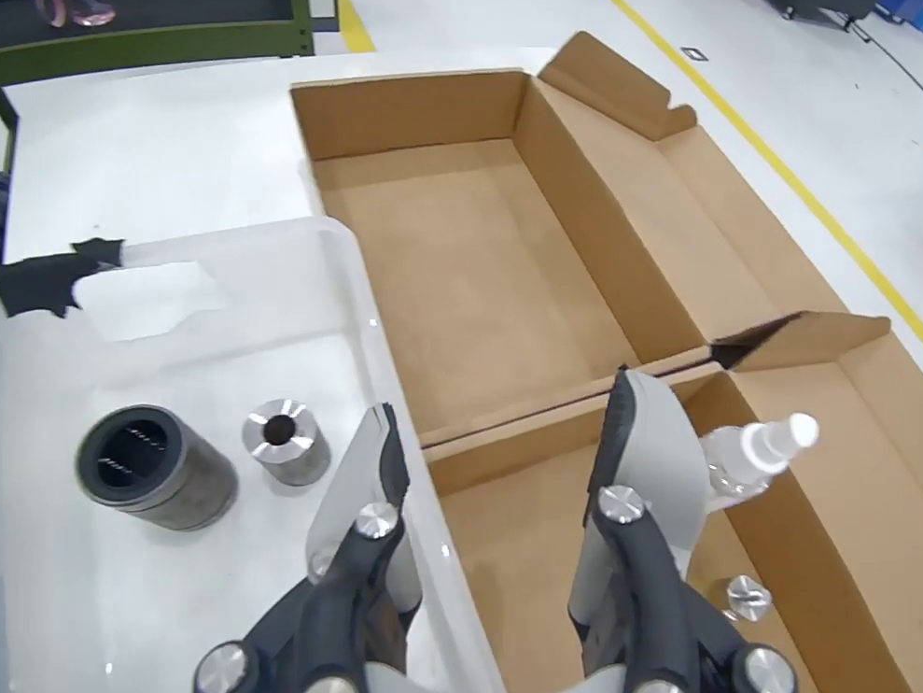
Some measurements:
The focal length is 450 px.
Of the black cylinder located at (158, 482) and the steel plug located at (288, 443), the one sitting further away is the steel plug.
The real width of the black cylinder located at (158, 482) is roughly 5.2 centimeters.
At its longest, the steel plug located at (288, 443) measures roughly 5.6 centimeters.
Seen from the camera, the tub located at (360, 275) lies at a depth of 24.6 centimeters.
